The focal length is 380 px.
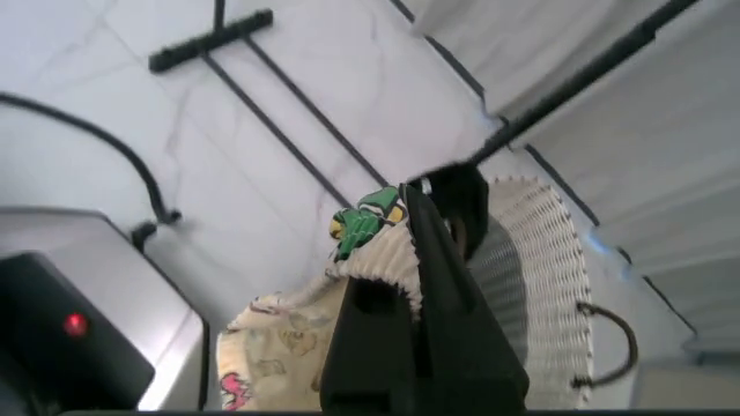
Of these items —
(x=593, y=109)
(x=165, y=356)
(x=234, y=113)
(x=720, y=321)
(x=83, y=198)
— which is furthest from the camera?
(x=720, y=321)

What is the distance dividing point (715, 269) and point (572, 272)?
39.26 inches

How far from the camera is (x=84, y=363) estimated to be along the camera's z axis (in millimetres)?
504

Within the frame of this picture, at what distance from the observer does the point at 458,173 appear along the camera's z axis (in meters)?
0.539

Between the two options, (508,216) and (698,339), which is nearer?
(508,216)

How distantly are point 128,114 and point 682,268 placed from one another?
1836 mm

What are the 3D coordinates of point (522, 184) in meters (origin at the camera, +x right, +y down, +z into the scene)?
(0.300, -0.048, 0.721)

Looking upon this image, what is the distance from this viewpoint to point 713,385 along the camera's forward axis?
1095mm

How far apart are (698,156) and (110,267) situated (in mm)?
1511

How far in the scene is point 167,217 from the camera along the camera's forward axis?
2.767 feet

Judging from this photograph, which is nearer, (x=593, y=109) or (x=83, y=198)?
(x=83, y=198)

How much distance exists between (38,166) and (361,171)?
758mm

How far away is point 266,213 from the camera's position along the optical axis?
958 mm

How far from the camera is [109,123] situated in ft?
2.868

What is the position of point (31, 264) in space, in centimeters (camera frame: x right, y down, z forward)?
(-47.1, 7.7, 51.8)

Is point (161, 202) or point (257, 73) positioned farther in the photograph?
point (257, 73)

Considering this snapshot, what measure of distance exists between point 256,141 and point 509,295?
2.446 ft

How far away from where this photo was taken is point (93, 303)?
1.731 feet

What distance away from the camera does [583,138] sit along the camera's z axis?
128.7 cm

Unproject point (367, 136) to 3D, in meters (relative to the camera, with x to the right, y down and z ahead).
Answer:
(0.000, -0.226, 1.173)

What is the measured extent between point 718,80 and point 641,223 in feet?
1.657

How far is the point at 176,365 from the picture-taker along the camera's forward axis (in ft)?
1.780

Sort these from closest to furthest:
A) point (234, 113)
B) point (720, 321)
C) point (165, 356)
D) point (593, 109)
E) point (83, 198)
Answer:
point (165, 356)
point (83, 198)
point (234, 113)
point (593, 109)
point (720, 321)
